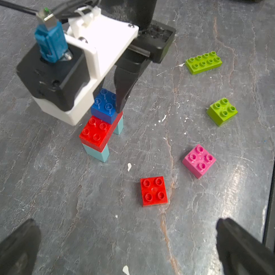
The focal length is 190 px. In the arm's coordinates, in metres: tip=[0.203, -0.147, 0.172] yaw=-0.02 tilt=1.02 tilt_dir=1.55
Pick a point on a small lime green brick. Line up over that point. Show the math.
Small lime green brick: pixel (222, 111)
Where the gripper would land: (128, 236)
Gap right in the picture ≈ 0.149 m
Gap up in the picture ≈ 0.160 m
Picture right, in the arm's axes = (cos(yaw), sin(yaw)) = (cos(-0.02), sin(-0.02)) = (1.000, -0.020)
Picture up, in the arm's axes = (-sin(yaw), cos(yaw)) = (0.020, 1.000)
Move = gap right × picture right + gap up × picture up = 0.149 × (1.000, -0.020) + 0.160 × (0.020, 1.000) = (0.152, 0.157) m
Goal = tip + move = (0.203, -0.147) + (0.152, 0.157) = (0.355, 0.010) m
Length of the move = √(0.152² + 0.157²) = 0.219 m
Lined up already (within 0.02 m)? 0.219 ≥ 0.02, so no
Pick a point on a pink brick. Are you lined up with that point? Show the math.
Pink brick: pixel (198, 160)
Where the gripper would land: (128, 236)
Gap right in the picture ≈ 0.099 m
Gap up in the picture ≈ 0.087 m
Picture right, in the arm's axes = (cos(yaw), sin(yaw)) = (cos(-0.02), sin(-0.02)) = (1.000, -0.020)
Picture up, in the arm's axes = (-sin(yaw), cos(yaw)) = (0.020, 1.000)
Move = gap right × picture right + gap up × picture up = 0.099 × (1.000, -0.020) + 0.087 × (0.020, 1.000) = (0.101, 0.085) m
Goal = tip + move = (0.203, -0.147) + (0.101, 0.085) = (0.304, -0.062) m
Length of the move = √(0.101² + 0.085²) = 0.132 m
Lined up (within 0.02 m)? 0.132 ≥ 0.02, so no
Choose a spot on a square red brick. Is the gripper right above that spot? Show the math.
Square red brick: pixel (153, 191)
Where the gripper would land: (128, 236)
Gap right in the picture ≈ 0.032 m
Gap up in the picture ≈ 0.048 m
Picture right, in the arm's axes = (cos(yaw), sin(yaw)) = (cos(-0.02), sin(-0.02)) = (1.000, -0.020)
Picture up, in the arm's axes = (-sin(yaw), cos(yaw)) = (0.020, 1.000)
Move = gap right × picture right + gap up × picture up = 0.032 × (1.000, -0.020) + 0.048 × (0.020, 1.000) = (0.033, 0.047) m
Goal = tip + move = (0.203, -0.147) + (0.033, 0.047) = (0.236, -0.100) m
Length of the move = √(0.033² + 0.047²) = 0.057 m
Lined up (within 0.02 m)? 0.057 ≥ 0.02, so no
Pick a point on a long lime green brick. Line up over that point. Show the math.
Long lime green brick: pixel (204, 62)
Where the gripper would land: (128, 236)
Gap right in the picture ≈ 0.148 m
Gap up in the picture ≈ 0.273 m
Picture right, in the arm's axes = (cos(yaw), sin(yaw)) = (cos(-0.02), sin(-0.02)) = (1.000, -0.020)
Picture up, in the arm's axes = (-sin(yaw), cos(yaw)) = (0.020, 1.000)
Move = gap right × picture right + gap up × picture up = 0.148 × (1.000, -0.020) + 0.273 × (0.020, 1.000) = (0.153, 0.270) m
Goal = tip + move = (0.203, -0.147) + (0.153, 0.270) = (0.356, 0.123) m
Length of the move = √(0.153² + 0.270²) = 0.310 m
Lined up already (within 0.02 m)? 0.310 ≥ 0.02, so no
